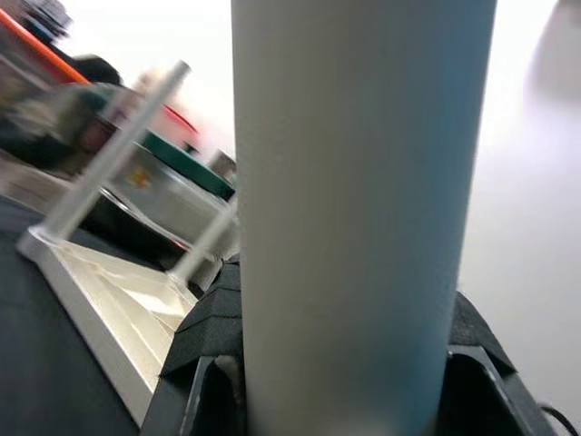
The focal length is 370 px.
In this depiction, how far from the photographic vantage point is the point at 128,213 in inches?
34.95

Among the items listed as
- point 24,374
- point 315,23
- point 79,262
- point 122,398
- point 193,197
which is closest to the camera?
point 315,23

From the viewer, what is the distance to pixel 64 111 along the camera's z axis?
1.041 metres

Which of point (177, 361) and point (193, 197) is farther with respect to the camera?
point (193, 197)

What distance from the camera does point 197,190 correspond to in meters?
0.947

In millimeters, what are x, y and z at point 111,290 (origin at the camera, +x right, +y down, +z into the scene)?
(-289, 111, 585)

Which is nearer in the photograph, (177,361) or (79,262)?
(177,361)

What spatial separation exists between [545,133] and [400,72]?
3.202ft

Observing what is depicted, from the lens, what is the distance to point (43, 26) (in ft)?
3.178

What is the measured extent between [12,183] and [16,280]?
637 millimetres

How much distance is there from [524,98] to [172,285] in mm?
932

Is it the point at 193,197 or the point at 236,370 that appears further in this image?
the point at 193,197

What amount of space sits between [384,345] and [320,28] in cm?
4.6

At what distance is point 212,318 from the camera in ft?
0.229

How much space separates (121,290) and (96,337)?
0.136 metres

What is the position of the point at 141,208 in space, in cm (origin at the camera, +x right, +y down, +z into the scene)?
(-38.5, -2.9, 93.2)

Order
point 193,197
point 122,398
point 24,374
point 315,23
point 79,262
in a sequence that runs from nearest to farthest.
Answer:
point 315,23, point 24,374, point 122,398, point 79,262, point 193,197

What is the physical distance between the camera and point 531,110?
34.05 inches

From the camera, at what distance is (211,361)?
0.062 m

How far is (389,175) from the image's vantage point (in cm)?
5.1

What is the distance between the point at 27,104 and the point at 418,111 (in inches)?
46.38

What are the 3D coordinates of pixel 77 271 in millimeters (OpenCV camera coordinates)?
(-328, 77, 559)

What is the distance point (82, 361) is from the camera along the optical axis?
44.4 centimetres
